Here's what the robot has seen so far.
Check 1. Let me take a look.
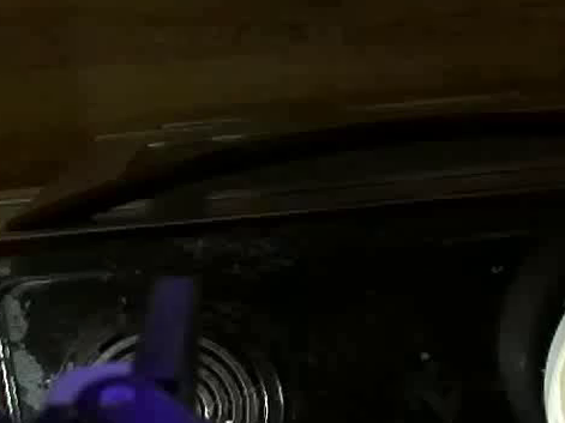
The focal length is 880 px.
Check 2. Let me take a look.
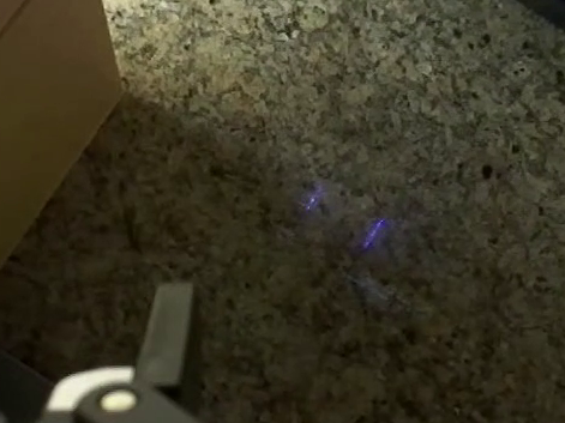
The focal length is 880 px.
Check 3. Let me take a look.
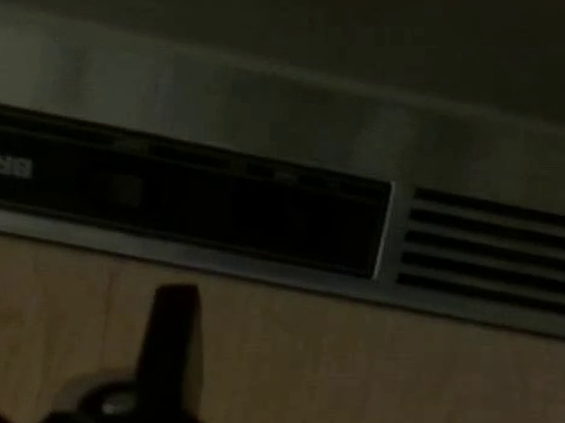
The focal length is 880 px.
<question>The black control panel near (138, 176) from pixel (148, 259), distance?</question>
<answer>1.0 inches</answer>
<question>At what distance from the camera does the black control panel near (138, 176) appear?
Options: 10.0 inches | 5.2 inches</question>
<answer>10.0 inches</answer>
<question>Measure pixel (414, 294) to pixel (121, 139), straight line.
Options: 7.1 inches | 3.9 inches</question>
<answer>3.9 inches</answer>
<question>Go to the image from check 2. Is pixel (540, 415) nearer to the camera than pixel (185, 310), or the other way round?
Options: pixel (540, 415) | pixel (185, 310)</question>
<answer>pixel (185, 310)</answer>
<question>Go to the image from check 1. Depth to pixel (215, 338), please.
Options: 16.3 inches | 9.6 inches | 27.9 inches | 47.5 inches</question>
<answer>27.9 inches</answer>
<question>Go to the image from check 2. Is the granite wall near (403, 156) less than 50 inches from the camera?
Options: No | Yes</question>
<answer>Yes</answer>
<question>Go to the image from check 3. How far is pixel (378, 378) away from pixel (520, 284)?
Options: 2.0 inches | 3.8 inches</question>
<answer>2.0 inches</answer>
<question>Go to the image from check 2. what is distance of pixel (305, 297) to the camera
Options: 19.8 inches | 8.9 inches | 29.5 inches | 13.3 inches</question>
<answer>29.5 inches</answer>
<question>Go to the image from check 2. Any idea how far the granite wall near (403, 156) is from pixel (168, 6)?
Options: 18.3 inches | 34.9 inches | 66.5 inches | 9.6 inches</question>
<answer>9.6 inches</answer>
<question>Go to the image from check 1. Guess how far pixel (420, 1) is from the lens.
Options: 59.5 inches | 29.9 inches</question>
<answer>59.5 inches</answer>
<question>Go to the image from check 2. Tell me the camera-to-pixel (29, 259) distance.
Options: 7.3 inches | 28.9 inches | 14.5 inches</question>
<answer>28.9 inches</answer>
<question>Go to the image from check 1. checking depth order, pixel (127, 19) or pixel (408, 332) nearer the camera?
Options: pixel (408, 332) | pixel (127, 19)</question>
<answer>pixel (408, 332)</answer>
